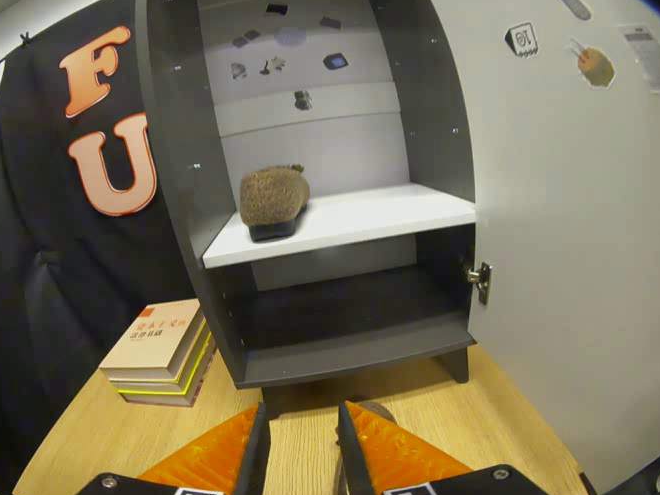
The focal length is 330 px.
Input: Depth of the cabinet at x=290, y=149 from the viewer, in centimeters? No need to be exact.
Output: Its depth is about 57 cm.
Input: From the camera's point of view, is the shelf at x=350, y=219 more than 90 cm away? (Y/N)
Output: N
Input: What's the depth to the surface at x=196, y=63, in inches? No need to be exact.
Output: Around 17 in.
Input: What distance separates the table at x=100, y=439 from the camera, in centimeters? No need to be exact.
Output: Roughly 36 cm from the viewpoint.
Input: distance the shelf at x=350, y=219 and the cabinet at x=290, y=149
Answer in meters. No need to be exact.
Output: I get 0.26 m.
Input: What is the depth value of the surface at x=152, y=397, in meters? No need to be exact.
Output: Somewhere near 0.44 m.
